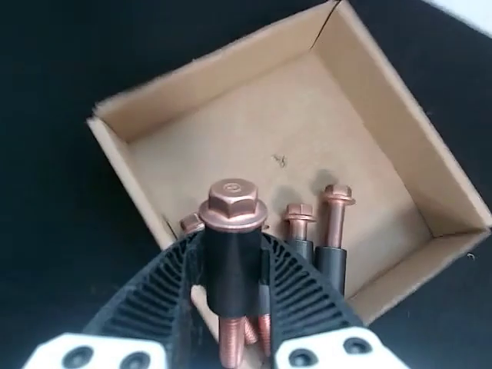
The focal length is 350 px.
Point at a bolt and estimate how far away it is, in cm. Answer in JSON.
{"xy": [337, 195], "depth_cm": 21.8}
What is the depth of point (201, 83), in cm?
21.6
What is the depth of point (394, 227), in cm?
22.9
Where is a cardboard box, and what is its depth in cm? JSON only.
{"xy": [300, 108], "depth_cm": 24.4}
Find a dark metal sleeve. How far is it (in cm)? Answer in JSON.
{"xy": [330, 259], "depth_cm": 20.5}
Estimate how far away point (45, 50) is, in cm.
24.3
